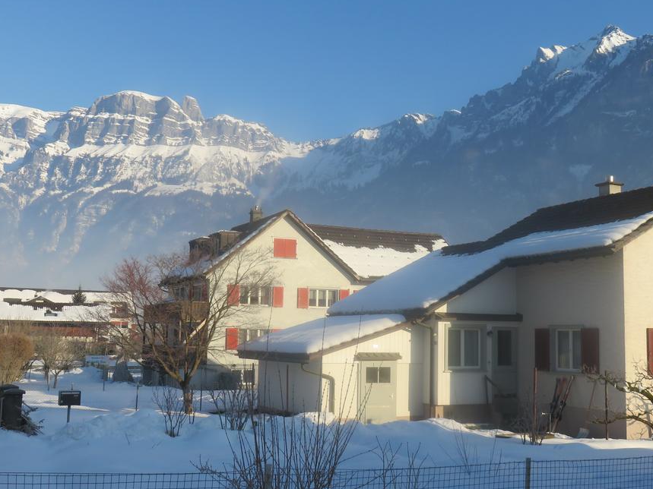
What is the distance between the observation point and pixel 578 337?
22870mm

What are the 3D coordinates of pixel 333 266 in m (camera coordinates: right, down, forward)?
(0.39, 1.21, 45.99)

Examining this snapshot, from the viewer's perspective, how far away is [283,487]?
9205 millimetres

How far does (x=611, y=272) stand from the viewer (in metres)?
21.7

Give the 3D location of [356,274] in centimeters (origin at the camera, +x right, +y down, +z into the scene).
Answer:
(167, 169, 4631)

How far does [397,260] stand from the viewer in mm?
50785

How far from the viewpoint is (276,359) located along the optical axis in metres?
25.0

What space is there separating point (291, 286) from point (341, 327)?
1960cm

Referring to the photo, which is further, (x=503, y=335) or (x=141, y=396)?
(x=141, y=396)

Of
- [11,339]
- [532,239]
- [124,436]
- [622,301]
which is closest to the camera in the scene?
[124,436]

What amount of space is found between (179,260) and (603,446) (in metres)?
25.7

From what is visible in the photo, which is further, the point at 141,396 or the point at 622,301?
the point at 141,396

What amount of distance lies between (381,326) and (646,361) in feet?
23.7

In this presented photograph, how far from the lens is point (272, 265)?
4380 cm

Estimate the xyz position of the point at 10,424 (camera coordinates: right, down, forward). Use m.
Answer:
(-7.32, 4.19, 19.54)

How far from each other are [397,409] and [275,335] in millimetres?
7117

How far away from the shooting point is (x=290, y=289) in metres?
44.5

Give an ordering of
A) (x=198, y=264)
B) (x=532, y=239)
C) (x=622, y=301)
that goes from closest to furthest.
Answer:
(x=622, y=301), (x=532, y=239), (x=198, y=264)

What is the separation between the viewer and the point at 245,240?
4293cm

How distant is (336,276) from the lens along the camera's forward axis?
46015 millimetres

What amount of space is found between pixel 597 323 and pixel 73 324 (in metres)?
65.4

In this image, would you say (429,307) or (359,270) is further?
(359,270)

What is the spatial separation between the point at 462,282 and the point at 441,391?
3237mm
